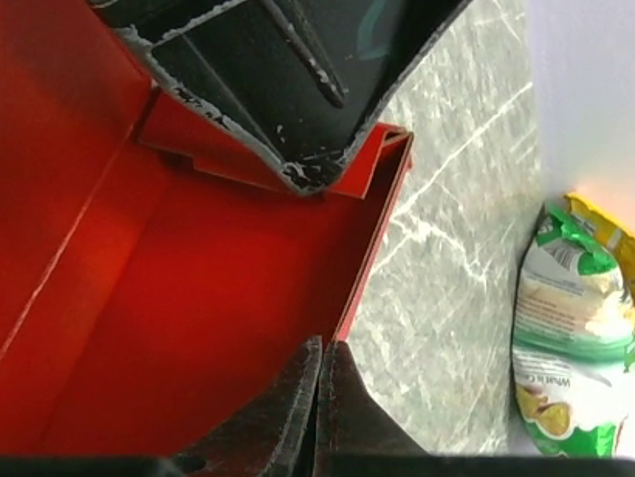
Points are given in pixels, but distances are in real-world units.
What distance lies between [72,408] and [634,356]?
535 millimetres

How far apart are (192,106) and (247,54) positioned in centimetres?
1.5

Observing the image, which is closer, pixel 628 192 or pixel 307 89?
pixel 307 89

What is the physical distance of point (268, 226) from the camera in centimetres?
17.3

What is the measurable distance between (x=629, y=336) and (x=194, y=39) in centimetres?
54.1

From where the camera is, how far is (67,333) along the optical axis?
0.17 m

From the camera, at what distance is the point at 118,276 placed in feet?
0.59

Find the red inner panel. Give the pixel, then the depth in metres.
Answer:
[22,219], 0.161 metres

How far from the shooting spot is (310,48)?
0.404ft

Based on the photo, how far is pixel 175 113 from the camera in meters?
0.18

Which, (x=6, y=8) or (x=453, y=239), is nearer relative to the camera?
(x=6, y=8)

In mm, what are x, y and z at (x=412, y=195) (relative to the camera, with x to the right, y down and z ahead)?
(59, -26, 377)

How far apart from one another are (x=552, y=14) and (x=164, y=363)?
0.52m

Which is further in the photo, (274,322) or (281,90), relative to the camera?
(274,322)

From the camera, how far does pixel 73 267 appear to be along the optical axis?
0.17 meters

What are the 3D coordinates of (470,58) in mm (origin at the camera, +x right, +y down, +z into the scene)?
(110, -130, 443)

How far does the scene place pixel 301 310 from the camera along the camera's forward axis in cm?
16.0

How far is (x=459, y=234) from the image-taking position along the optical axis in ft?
1.49
